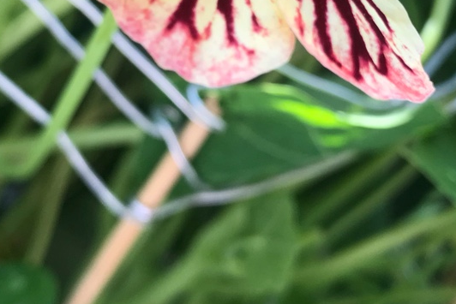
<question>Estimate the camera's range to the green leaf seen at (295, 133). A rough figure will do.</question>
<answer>179mm</answer>
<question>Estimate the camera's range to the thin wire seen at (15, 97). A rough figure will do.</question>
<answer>176mm</answer>
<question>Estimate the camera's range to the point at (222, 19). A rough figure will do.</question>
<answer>131mm</answer>
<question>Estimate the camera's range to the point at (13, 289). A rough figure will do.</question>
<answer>189mm</answer>
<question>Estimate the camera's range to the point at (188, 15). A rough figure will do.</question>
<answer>130mm</answer>
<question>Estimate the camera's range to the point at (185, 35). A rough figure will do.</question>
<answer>130mm</answer>
